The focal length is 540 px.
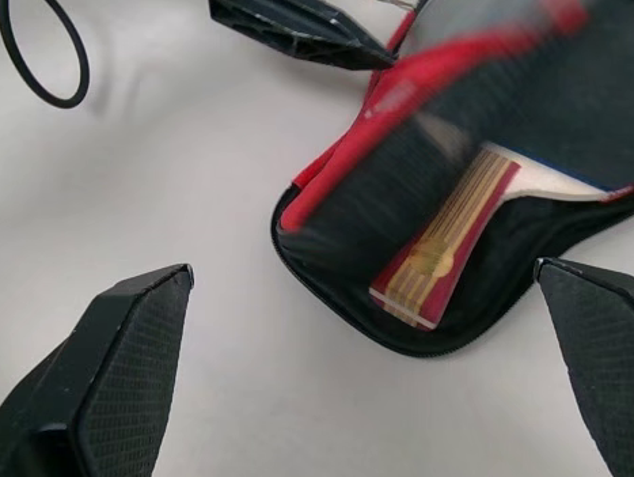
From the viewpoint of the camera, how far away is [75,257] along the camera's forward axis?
0.272 meters

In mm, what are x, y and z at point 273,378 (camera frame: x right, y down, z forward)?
(-20, 63, 242)

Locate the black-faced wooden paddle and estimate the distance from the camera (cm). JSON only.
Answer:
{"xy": [517, 151], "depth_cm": 27.4}

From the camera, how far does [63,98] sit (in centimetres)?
31.1

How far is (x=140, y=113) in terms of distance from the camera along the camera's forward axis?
30.2 cm

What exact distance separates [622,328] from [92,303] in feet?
0.254

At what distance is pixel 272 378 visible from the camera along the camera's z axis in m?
0.242

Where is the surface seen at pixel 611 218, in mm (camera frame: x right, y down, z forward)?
(143, -10, 260)

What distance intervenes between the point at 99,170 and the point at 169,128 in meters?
0.044

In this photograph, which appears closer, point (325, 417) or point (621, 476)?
point (621, 476)

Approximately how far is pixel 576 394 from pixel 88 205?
0.840 ft

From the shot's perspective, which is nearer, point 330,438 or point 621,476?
point 621,476

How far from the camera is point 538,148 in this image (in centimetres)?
27.4

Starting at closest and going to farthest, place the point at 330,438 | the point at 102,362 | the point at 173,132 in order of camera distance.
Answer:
the point at 102,362 < the point at 330,438 < the point at 173,132

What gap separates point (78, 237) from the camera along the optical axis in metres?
0.276

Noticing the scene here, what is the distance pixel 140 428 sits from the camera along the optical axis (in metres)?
0.077

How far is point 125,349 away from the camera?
0.071 meters

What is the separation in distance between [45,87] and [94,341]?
29.7 centimetres
